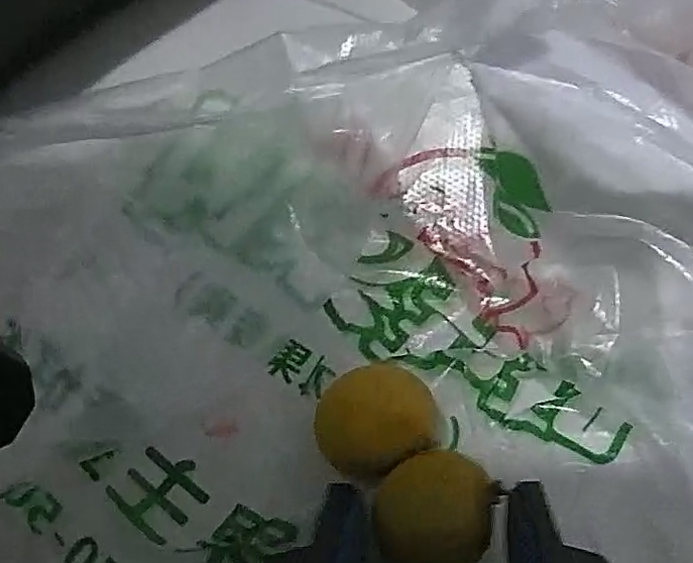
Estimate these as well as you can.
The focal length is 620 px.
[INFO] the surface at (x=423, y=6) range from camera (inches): 10.4
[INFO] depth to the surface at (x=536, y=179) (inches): 5.2
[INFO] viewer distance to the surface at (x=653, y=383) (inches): 5.2
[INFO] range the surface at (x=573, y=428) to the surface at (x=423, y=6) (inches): 8.1
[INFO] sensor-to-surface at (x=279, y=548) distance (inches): 5.0
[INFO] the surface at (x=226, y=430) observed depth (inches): 5.7
